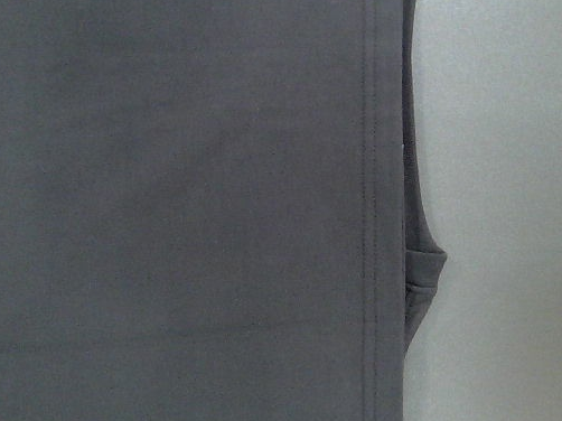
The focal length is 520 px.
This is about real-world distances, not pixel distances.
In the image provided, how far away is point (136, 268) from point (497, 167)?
0.679ft

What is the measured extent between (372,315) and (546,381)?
9.8cm

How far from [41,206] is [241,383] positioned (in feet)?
0.50

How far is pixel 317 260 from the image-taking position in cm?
28.3

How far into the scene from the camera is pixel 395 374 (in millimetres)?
275

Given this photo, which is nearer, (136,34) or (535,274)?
(535,274)

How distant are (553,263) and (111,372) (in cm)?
24.8

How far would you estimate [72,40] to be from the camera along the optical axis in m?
0.30

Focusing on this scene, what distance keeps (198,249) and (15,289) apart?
109mm

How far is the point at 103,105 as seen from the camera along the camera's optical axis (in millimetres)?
298

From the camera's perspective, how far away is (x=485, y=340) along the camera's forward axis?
27.7 cm

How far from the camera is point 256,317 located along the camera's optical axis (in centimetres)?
28.2

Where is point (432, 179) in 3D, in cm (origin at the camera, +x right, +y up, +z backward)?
(8.3, 1.7, -28.5)

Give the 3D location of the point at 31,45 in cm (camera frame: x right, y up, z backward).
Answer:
(-14.6, 9.7, -30.3)

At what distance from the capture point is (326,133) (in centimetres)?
28.9

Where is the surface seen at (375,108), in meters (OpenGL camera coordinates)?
(0.052, 0.057, -0.288)

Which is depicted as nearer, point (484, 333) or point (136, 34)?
point (484, 333)

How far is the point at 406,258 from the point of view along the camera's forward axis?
0.917 ft

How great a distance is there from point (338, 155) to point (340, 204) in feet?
0.09

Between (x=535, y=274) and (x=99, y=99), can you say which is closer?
(x=535, y=274)

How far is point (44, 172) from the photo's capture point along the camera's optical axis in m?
0.30
